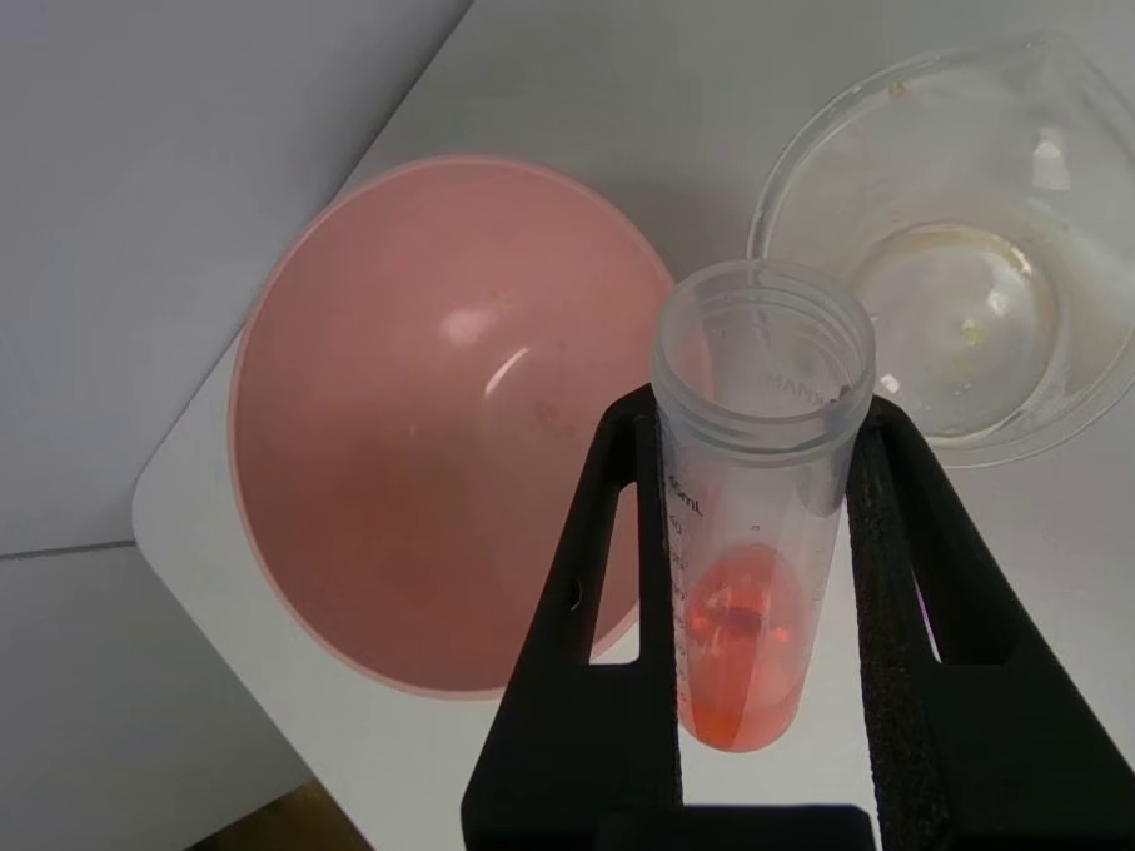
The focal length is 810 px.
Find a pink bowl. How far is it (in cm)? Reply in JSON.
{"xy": [448, 339], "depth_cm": 28.5}
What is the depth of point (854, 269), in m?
0.26
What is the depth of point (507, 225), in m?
0.25
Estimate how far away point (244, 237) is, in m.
0.30
